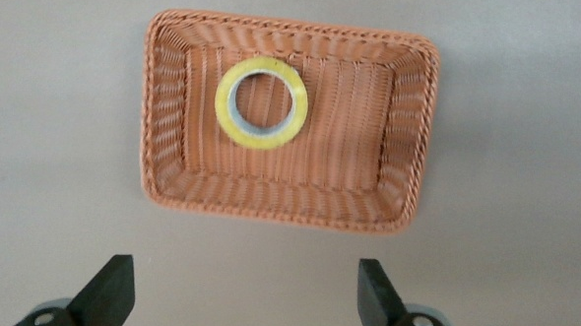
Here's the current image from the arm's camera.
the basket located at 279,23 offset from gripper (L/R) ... Right: 2 cm
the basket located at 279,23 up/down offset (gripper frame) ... Up: 17 cm
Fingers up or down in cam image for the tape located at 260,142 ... Up
